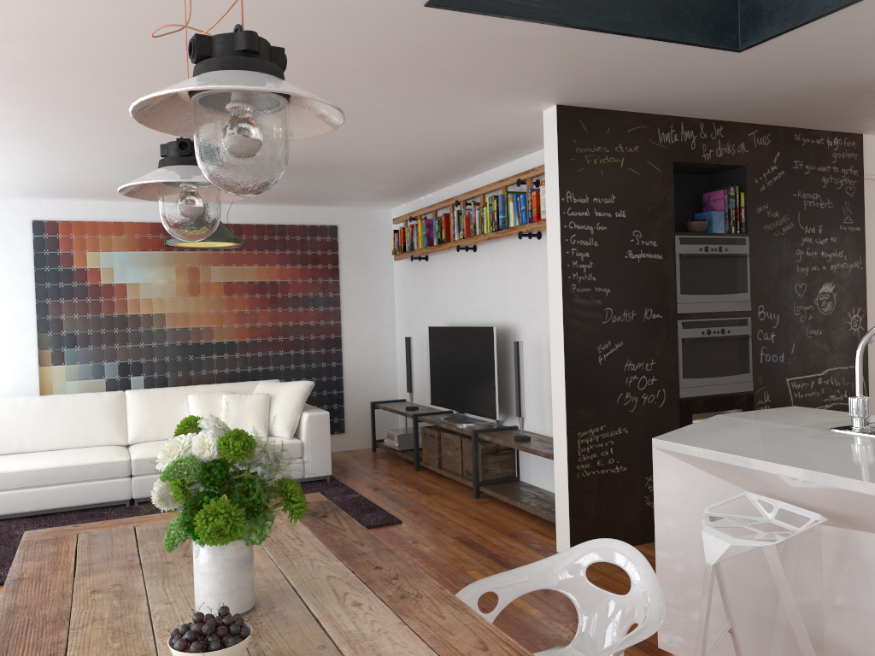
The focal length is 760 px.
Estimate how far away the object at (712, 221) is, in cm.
472.2
